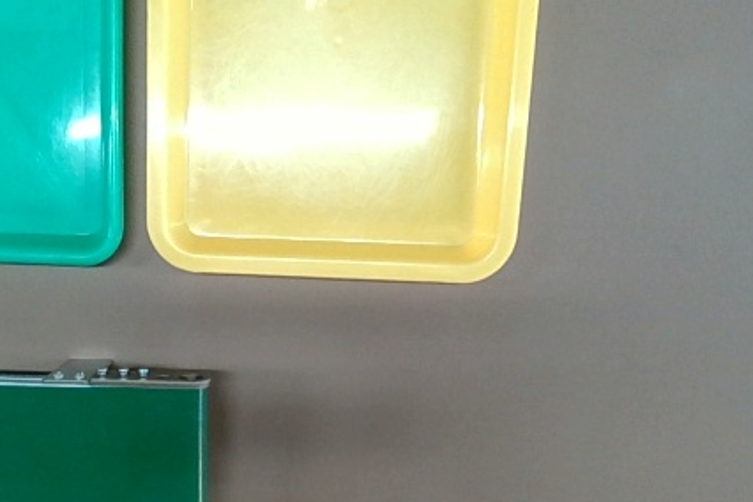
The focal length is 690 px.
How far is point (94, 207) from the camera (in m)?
0.518
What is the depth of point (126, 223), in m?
0.521
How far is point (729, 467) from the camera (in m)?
0.540
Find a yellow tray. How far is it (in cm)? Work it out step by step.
Position in the image: (342, 36)
Edges: (149, 88), (529, 88)
Span in the image = 529 - 149 = 380 px
Real span ≈ 26.4 cm
Depth = focal length · real span / span in the image = 690 · 26.4 / 380 = 47.9 cm
